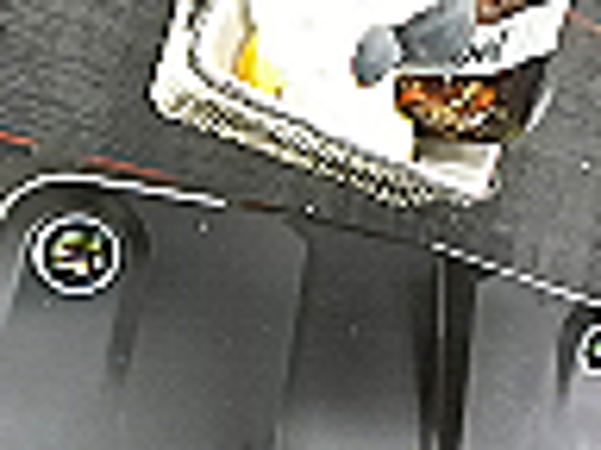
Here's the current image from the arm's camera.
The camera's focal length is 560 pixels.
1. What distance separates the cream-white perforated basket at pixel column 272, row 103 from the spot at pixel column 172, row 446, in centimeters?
~32.4 centimeters
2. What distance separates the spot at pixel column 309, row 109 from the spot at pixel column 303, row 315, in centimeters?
~25.8 centimeters
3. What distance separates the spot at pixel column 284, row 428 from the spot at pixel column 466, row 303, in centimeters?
~21.9 centimeters
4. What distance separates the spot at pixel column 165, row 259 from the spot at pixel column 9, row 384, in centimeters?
~13.0 centimeters
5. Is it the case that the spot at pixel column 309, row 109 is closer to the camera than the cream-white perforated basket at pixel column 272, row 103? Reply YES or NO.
NO
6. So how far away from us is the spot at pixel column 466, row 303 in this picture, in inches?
~21.9 inches
